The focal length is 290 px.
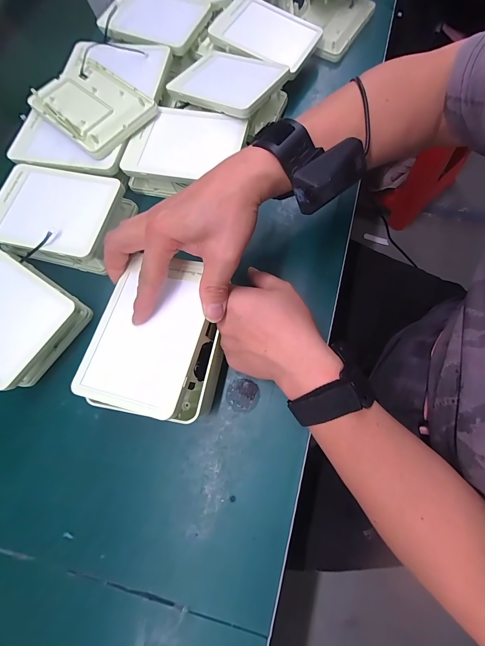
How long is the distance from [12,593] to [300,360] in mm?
332

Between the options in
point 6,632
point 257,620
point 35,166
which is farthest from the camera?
point 35,166

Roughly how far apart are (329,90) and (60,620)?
2.201 feet

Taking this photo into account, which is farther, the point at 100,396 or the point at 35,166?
the point at 35,166

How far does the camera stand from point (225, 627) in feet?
0.895

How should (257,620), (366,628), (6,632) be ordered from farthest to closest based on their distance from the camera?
(366,628)
(6,632)
(257,620)

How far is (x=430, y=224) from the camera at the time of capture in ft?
3.290

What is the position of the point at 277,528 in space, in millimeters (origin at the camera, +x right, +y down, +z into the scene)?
(38, 186, 281)

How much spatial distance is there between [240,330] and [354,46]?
0.479m

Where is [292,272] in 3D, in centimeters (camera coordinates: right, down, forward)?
(7.0, -6.9, 36.4)

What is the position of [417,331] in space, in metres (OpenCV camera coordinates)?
(0.233, 0.008, 0.348)

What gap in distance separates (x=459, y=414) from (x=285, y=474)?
6.66 inches

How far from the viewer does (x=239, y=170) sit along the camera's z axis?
0.714 feet

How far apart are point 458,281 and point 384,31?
0.992m

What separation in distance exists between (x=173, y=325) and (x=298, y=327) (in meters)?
0.113

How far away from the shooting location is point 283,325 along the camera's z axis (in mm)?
247

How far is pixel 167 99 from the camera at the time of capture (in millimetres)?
381

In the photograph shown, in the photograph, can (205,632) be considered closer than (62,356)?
Yes

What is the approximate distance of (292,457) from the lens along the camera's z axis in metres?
0.295

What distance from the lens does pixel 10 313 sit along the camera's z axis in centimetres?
32.8

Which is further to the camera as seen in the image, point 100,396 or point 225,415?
point 225,415

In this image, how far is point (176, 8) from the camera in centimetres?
40.8

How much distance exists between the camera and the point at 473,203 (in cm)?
96.4
